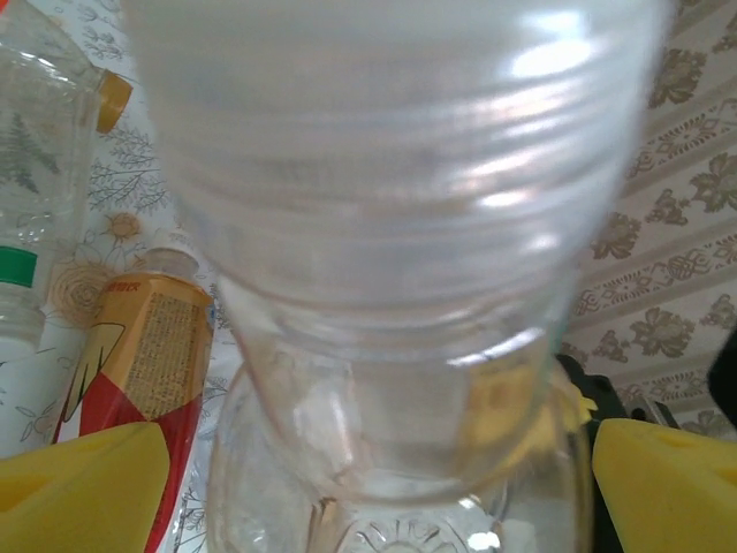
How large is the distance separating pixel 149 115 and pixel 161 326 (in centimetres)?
20.2

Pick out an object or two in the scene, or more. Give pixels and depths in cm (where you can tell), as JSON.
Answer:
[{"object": "clear ribbed bottle", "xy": [392, 288]}, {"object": "red-and-yellow labelled bottle", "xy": [138, 357], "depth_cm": 21.9}]

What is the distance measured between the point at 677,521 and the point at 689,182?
1.889ft

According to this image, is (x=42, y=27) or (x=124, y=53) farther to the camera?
(x=124, y=53)

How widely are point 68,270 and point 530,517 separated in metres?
0.282

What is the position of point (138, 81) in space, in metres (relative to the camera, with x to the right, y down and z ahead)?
(-0.187, -0.157, 0.356)

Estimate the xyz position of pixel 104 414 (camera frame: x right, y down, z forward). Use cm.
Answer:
(-12.2, 6.2, 20.1)

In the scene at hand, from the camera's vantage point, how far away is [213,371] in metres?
0.310

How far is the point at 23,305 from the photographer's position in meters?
0.212

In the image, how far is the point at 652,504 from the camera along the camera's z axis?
0.249 ft

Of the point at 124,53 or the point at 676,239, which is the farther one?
the point at 676,239

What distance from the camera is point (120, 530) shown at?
0.257 feet

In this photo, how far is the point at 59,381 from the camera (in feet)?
0.809

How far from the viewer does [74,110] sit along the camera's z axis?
0.906ft

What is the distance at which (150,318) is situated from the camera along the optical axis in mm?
231

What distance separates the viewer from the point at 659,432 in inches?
3.23

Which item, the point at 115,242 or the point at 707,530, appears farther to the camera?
the point at 115,242

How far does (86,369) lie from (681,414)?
25.61 inches
